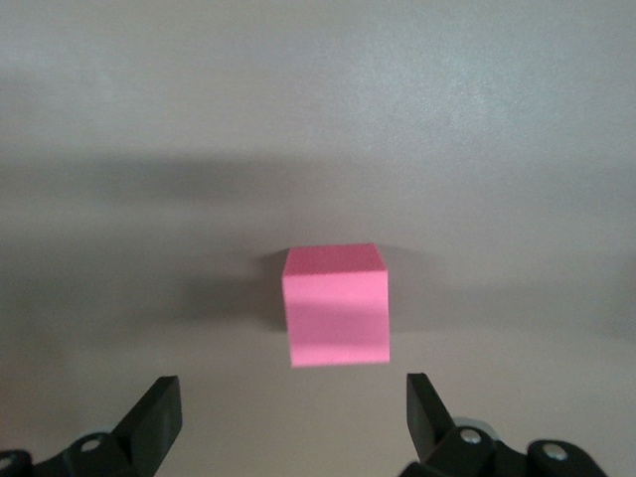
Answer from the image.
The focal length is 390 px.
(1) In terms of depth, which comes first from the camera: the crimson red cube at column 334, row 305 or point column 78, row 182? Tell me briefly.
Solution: The crimson red cube at column 334, row 305 is nearer.
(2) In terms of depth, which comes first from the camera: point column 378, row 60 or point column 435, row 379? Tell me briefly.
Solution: Point column 378, row 60 is nearer.
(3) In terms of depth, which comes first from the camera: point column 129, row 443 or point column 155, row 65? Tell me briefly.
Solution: Point column 129, row 443 is nearer.
